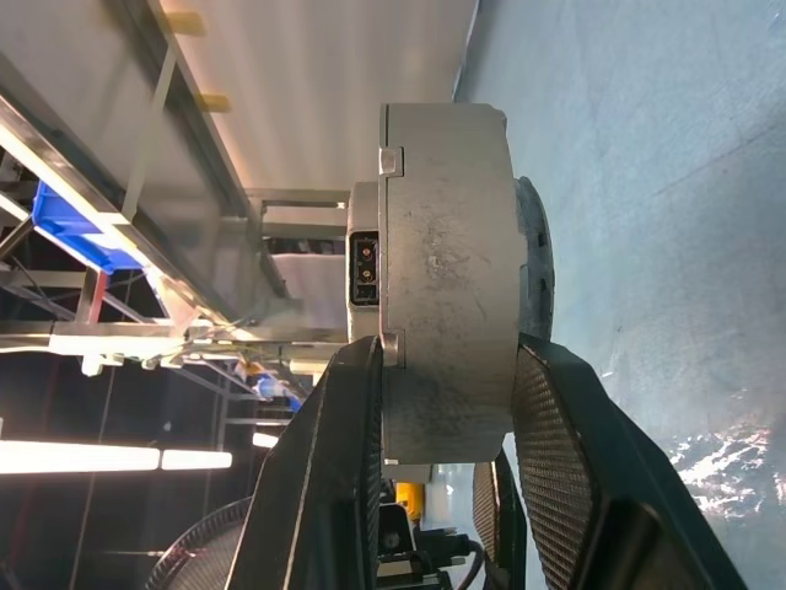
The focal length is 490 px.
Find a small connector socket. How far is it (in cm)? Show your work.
Location: (365, 263)
Edge pixels: (364, 231), (364, 306)
Span in the image = 306 - 231 = 75 px
True span ≈ 1.7 cm
Distance from the camera = focal length · true span / span in the image = 490 · 1.7 / 75 = 11.1 cm
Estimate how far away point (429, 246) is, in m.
0.092
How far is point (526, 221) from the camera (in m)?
0.112
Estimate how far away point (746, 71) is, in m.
0.179
